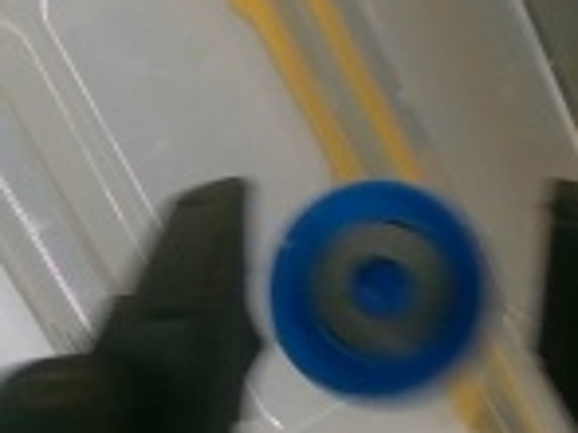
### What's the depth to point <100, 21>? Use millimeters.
Estimated at 390 millimeters.

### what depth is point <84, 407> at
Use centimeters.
6.7 centimeters.

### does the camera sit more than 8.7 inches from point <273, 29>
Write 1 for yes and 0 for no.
1

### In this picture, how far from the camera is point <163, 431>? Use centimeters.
Approximately 7.6 centimeters.

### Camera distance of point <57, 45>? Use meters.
0.388 meters, roughly.

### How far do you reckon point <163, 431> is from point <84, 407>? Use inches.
About 0.4 inches.

